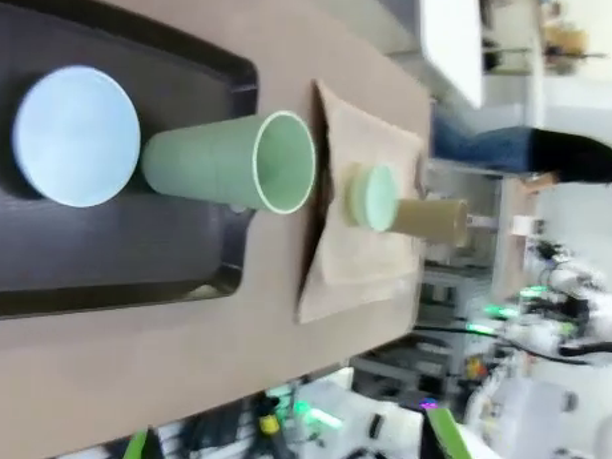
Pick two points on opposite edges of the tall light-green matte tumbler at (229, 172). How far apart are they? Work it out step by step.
Real size ~ 7.0 cm
Opposite edges: (229, 121), (229, 204)
Apparent size = 204 - 121 = 83 px
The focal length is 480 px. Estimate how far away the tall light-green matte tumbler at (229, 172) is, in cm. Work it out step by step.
Distance from the camera = focal length * real size / apparent size = 480 * 7.0 / 83 = 40.5 cm
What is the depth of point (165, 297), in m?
0.500
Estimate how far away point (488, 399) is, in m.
2.452
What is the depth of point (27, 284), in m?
0.393
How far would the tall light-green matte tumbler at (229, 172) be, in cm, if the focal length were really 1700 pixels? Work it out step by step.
Distance from the camera = focal length * real size / apparent size = 1700 * 7.0 / 83 = 143.4 cm
